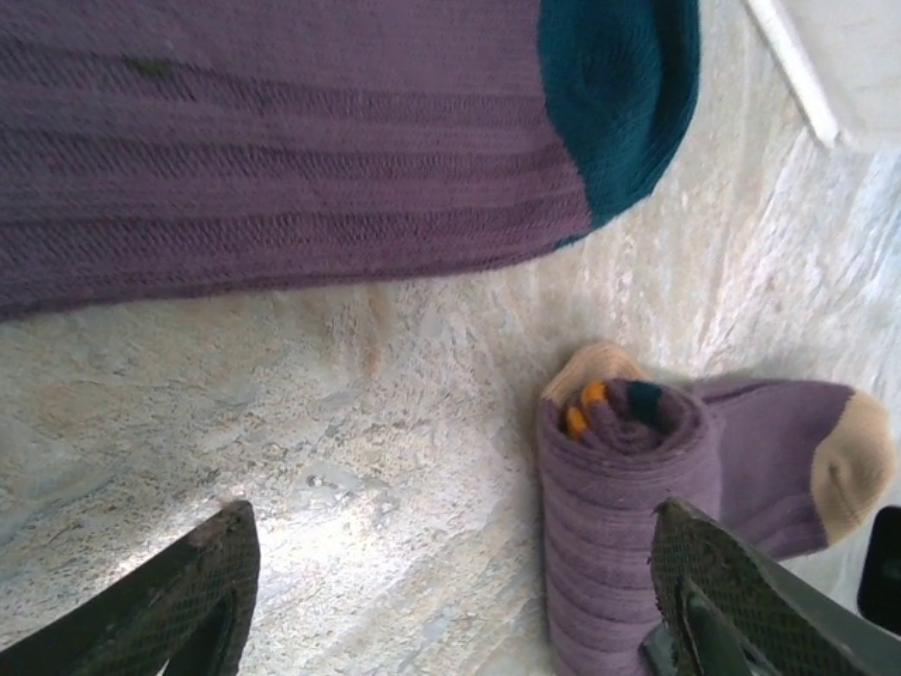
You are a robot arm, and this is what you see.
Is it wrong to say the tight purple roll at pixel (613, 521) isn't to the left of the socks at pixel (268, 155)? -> No
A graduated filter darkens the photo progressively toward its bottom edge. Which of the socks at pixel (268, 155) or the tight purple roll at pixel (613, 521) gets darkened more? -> The tight purple roll
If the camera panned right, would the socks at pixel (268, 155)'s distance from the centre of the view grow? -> Yes
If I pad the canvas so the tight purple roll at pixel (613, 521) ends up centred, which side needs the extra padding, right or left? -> Right
